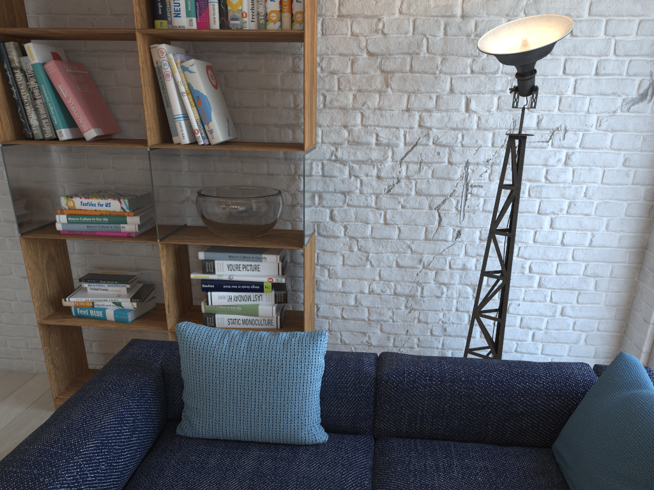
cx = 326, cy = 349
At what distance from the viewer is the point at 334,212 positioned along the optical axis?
2.76 m

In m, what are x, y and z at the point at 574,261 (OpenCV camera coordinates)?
(1.21, -0.43, 2.73)

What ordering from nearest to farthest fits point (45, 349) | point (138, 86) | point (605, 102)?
point (605, 102) < point (138, 86) < point (45, 349)

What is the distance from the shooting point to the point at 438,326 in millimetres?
2943

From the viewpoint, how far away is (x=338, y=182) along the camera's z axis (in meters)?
2.70

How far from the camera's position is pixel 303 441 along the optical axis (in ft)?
6.28

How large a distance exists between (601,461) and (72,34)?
2.51 meters

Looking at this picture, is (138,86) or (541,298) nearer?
(138,86)

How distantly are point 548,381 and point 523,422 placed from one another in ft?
0.54

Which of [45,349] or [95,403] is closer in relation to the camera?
[95,403]

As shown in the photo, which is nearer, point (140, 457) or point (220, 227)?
point (140, 457)

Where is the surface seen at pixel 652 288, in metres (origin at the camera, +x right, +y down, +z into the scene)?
(1.51, -0.28, 2.58)

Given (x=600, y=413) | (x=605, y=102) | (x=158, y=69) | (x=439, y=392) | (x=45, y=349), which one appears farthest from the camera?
(x=45, y=349)

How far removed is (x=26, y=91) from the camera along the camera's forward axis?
237 cm

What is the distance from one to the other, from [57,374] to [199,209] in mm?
1194

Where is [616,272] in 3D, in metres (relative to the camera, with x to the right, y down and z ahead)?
(1.42, -0.37, 2.73)

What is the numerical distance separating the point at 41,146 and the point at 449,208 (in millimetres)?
1976

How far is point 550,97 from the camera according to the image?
2.45 metres

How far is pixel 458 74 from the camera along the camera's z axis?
8.06ft

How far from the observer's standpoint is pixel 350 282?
289cm

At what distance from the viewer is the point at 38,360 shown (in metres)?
3.29

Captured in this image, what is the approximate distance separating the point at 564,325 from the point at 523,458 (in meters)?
1.23

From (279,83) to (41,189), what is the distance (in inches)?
49.0
